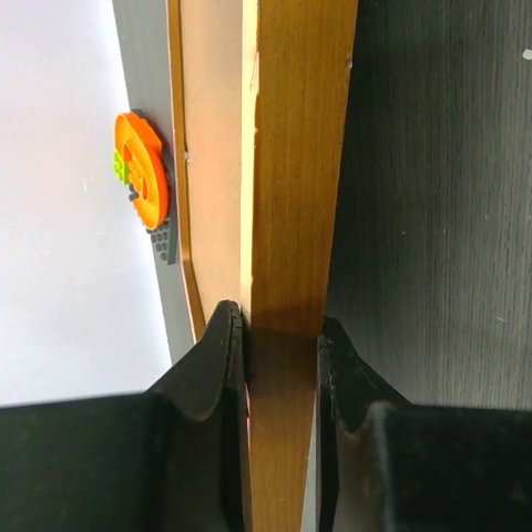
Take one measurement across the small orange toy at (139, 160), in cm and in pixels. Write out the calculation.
True span ≈ 12.2 cm
Opposite edges: (132, 112), (149, 228)
Span in the image = sqrt((149 - 132)^2 + (228 - 112)^2) = 117 px
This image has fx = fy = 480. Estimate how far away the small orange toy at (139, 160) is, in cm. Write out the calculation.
Distance = focal length * true span / span in the image = 480 * 12.2 / 117 = 50.1 cm
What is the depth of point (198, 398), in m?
0.081
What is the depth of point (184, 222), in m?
0.448
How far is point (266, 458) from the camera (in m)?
0.131
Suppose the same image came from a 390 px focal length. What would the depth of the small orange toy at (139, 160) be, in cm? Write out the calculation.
Distance = focal length * true span / span in the image = 390 * 12.2 / 117 = 40.7 cm
